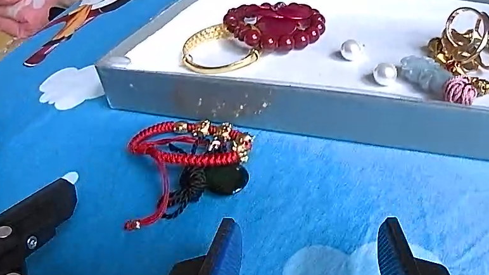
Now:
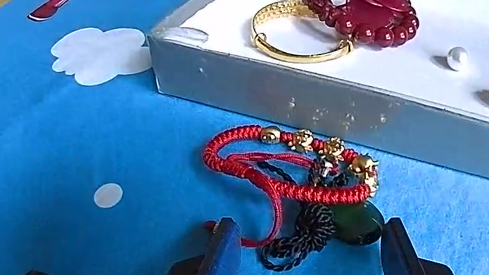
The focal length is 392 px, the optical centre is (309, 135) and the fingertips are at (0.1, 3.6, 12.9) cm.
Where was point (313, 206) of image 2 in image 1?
[190, 167]
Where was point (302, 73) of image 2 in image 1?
[212, 78]
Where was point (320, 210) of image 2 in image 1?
[193, 170]
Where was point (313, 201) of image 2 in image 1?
[189, 164]
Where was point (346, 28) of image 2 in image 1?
[252, 40]
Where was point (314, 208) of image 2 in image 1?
[190, 169]
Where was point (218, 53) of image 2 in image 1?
[142, 71]
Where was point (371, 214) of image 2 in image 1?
[242, 174]
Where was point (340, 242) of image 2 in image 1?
[213, 193]
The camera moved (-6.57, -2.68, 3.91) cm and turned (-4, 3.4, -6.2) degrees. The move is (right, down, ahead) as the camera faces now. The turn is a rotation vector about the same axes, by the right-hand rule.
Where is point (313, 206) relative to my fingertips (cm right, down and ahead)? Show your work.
Match in image 1: (190, 167)
Lens distortion: small
Corrected for the turn = (190, 167) rotated by (4, -3.4, 6.2) degrees = (163, 125)
Disparity in x = 163 - 313 = -150 px
Pixels from centre = 163 - 309 = -146 px
Depth = (focal length * move right - pixels from centre * move ahead) / disparity = (392 * (-6.57) - (-146) * 3.91) / (-150) = (-2575.44 - (-570.86)) / (-150) = -2004.58 / (-150) = 13.4 cm
Right of the camera = (x - centre x) * depth / focal length = (313 - 309) * 13.4 / 392 = 0.1 cm
Down from the camera = (y - centre y) * depth / focal length = (206 - 135) * 13.4 / 392 = 2.4 cm
Offset = (right, down, depth) - fingertips = (0.1, 2.4, 13.4) - (0.1, 3.6, 12.9) = (0.0, -1.2, 0.5) cm
Between the fingers? maybe
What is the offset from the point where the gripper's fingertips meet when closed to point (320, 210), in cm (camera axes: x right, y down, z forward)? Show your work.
Match in image 1: (193, 170)
Lens distortion: small
Corrected for the turn = (193, 170) rotated by (4, -3.4, 6.2) degrees = (166, 129)
Disparity in x = 166 - 320 = -154 px
Pixels from centre = 166 - 309 = -143 px
Depth = (focal length * move right - pixels from centre * move ahead) / disparity = (392 * (-6.57) - (-143) * 3.91) / (-154) = (-2575.44 - (-559.13)) / (-154) = -2016.31 / (-154) = 13.1 cm
Right of the camera = (x - centre x) * depth / focal length = (320 - 309) * 13.1 / 392 = 0.4 cm
Down from the camera = (y - centre y) * depth / focal length = (210 - 135) * 13.1 / 392 = 2.5 cm
Offset = (right, down, depth) - fingertips = (0.4, 2.5, 13.1) - (0.1, 3.6, 12.9) = (0.3, -1.1, 0.2) cm
Between the fingers? maybe
